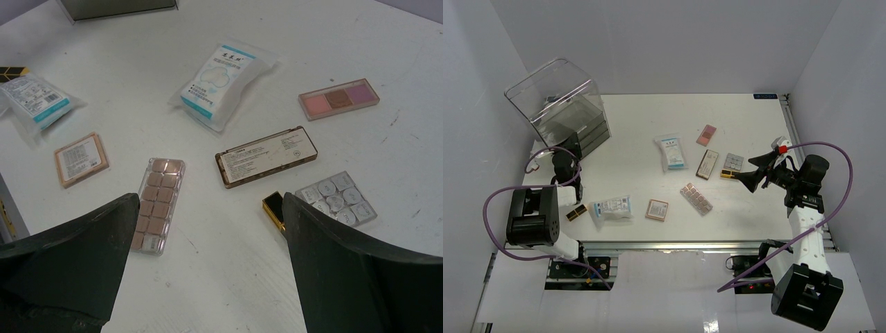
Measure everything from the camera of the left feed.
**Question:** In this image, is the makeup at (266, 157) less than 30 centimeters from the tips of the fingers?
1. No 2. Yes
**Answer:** 2

